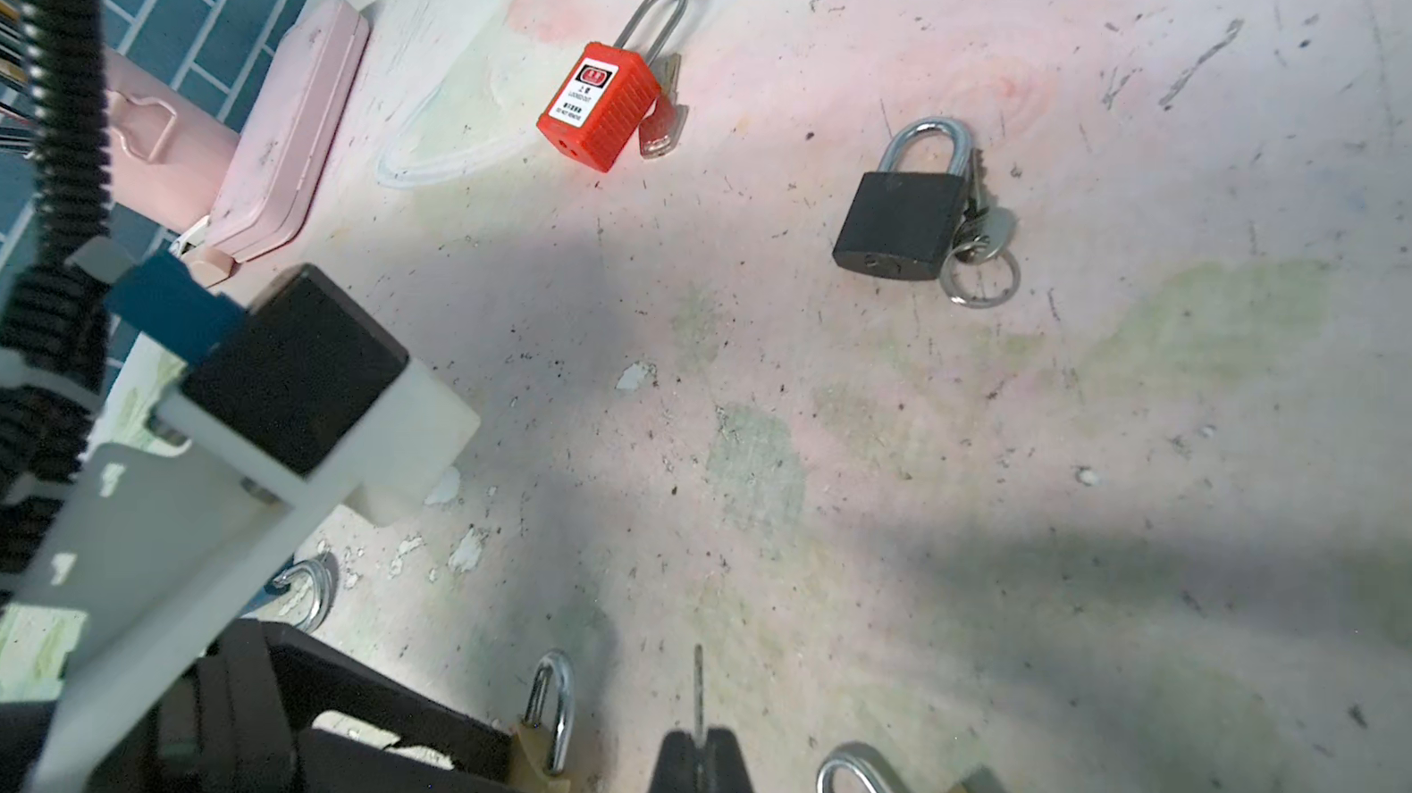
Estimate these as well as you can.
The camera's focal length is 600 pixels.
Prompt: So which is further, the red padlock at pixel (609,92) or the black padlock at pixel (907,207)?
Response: The red padlock is deeper.

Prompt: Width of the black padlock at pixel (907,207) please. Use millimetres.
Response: Around 33 mm across.

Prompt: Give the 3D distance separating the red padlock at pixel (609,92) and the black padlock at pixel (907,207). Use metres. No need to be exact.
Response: My estimate is 0.15 m.

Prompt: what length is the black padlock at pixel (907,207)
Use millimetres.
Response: It measures roughly 53 mm.

